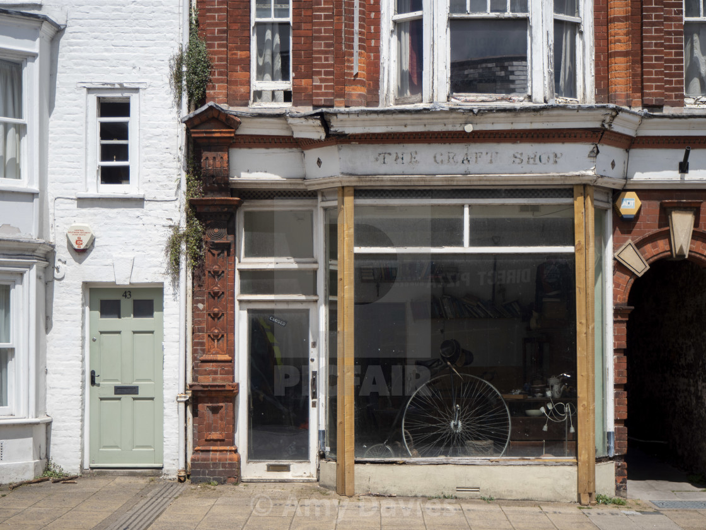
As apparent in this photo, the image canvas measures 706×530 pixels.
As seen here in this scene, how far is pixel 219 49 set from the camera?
28.5 feet

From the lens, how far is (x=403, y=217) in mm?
8336

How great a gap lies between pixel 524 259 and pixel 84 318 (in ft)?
17.6

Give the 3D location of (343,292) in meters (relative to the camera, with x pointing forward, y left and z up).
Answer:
(8.23, 0.11, -0.32)

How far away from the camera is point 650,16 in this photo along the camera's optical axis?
836 centimetres

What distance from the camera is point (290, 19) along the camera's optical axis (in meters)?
8.76

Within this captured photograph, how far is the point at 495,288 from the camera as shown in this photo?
327 inches

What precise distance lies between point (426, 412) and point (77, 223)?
4796 millimetres

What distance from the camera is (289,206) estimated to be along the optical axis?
8766 mm

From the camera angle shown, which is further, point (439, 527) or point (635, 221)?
point (635, 221)

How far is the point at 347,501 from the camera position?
26.0 ft

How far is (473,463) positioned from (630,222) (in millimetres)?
3377

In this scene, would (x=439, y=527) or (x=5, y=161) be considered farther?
(x=5, y=161)

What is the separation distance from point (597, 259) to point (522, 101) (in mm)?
2078

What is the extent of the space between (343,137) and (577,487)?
15.6ft

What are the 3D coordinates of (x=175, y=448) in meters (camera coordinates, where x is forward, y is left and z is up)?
(8.66, 2.15, -2.22)

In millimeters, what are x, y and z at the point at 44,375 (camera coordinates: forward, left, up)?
(8727, 3765, -1342)

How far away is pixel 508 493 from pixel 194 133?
5520 mm

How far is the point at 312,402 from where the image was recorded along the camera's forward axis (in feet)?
28.3

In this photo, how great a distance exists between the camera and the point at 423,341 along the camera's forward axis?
8336 millimetres
